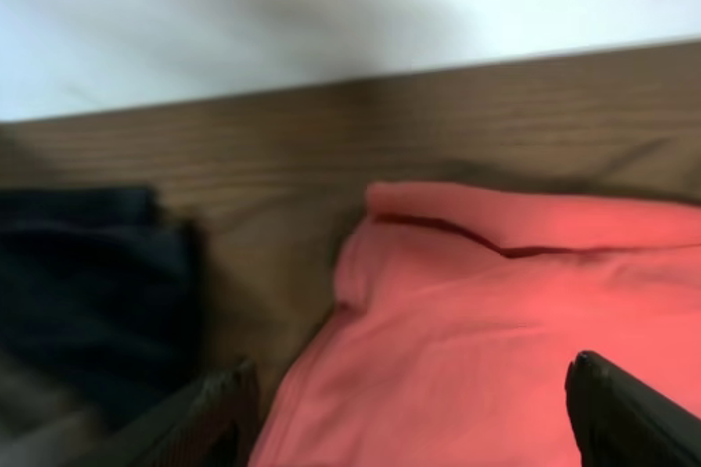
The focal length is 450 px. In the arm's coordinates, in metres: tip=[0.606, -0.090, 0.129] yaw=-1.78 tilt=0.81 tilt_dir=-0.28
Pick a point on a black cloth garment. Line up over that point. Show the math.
Black cloth garment: at (83, 272)
Going straight down, the gripper lands at: (392, 380)
Error right in the picture: about -0.133 m
Error up in the picture: about 0.041 m
Picture right, in the arm's axes = (cos(yaw), sin(yaw)) = (cos(-1.78), sin(-1.78)) = (-0.208, -0.978)
Picture up, in the arm's axes = (-sin(yaw), cos(yaw)) = (0.978, -0.208)
Move = error right * picture right + error up * picture up = -0.133 * (-0.208, -0.978) + 0.041 * (0.978, -0.208) = (0.068, 0.122) m
New position = tip + move = (0.606, -0.090) + (0.068, 0.122) = (0.674, 0.032) m
Length of the move = sqrt(0.068^2 + 0.122^2) = 0.140 m
Lined up before the move (within 0.02 m)? 0.140 >= 0.02, so no
